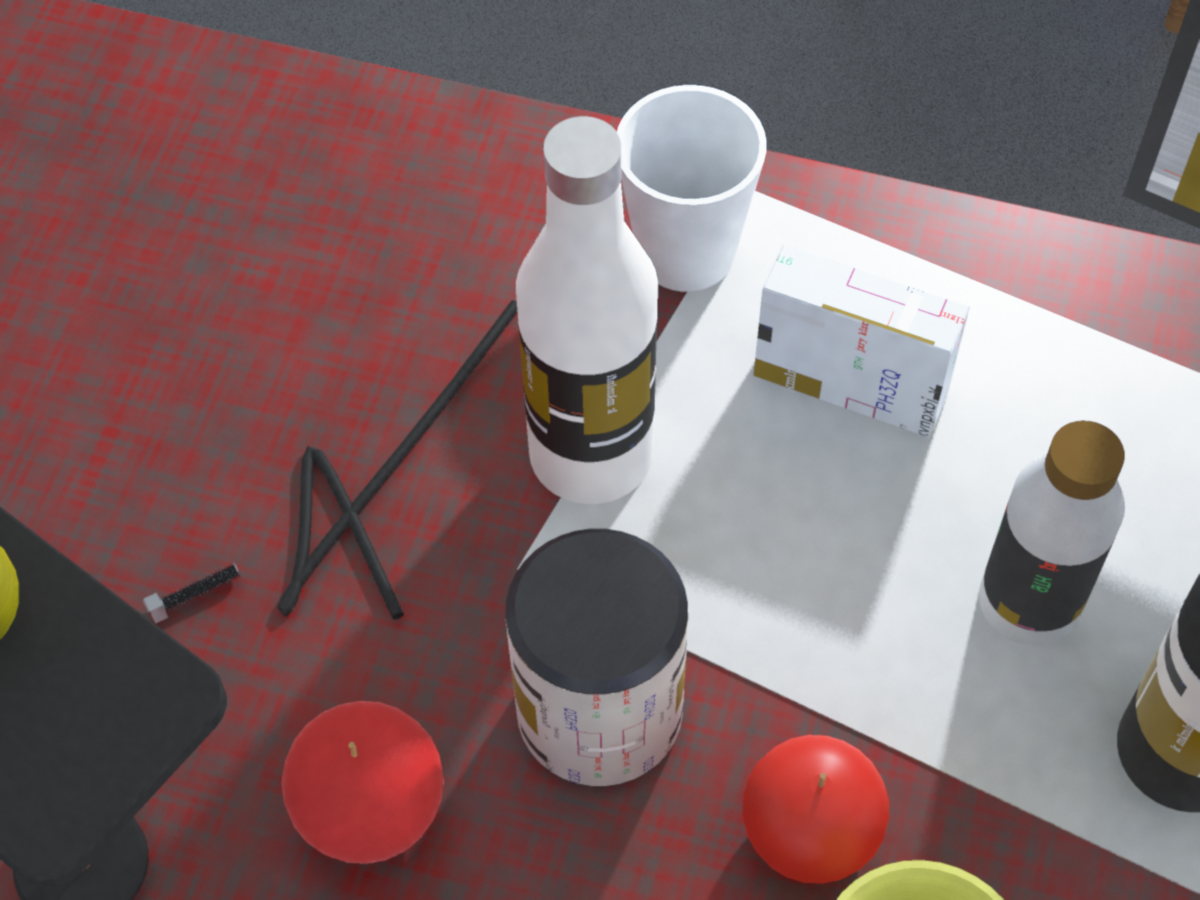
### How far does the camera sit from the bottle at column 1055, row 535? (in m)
Looks like 0.846 m.

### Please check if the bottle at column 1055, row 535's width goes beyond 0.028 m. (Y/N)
Y

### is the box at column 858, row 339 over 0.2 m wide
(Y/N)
N

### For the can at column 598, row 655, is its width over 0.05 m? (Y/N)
Y

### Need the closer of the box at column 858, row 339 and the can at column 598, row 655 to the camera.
The can sits closer.

